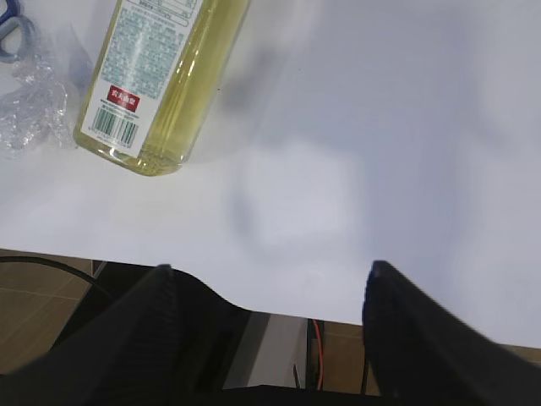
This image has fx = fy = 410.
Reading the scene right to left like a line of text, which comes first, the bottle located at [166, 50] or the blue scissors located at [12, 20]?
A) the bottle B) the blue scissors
A
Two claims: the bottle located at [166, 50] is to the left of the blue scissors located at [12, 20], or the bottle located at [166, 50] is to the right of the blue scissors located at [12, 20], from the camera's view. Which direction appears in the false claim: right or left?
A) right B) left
B
